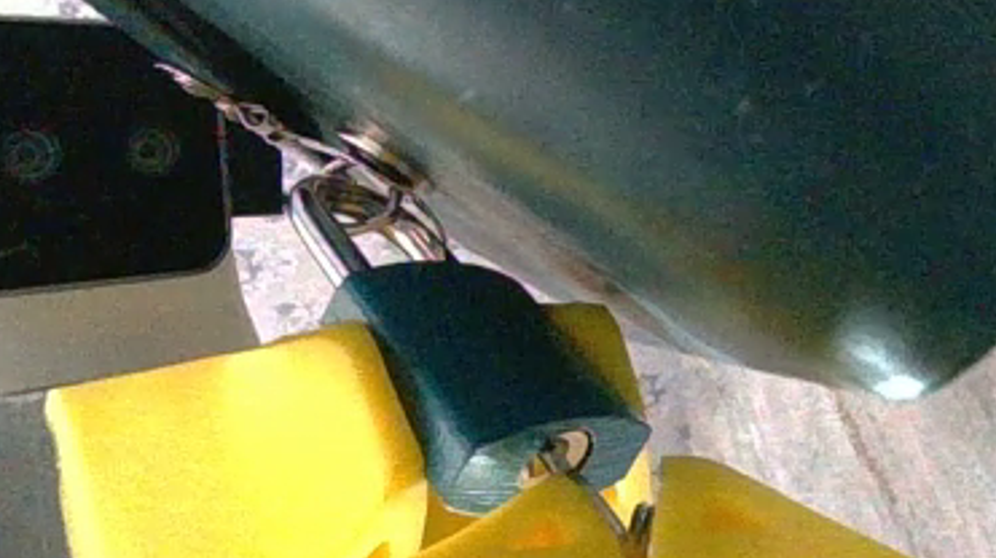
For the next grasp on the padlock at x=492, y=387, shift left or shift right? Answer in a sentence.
The padlock at x=492, y=387 lies to the gripper's left.
